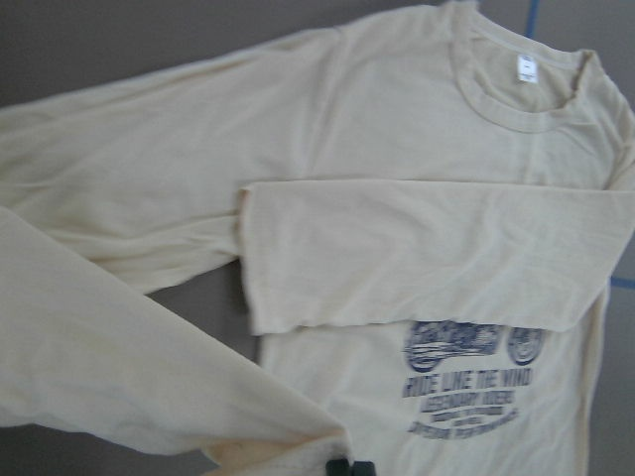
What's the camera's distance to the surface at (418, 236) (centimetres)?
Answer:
roughly 37.5cm
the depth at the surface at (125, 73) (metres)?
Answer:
roughly 0.268m
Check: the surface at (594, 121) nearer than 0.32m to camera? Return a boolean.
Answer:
false
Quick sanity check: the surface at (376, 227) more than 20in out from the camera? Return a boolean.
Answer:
false
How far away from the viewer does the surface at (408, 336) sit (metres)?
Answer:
roughly 0.378m
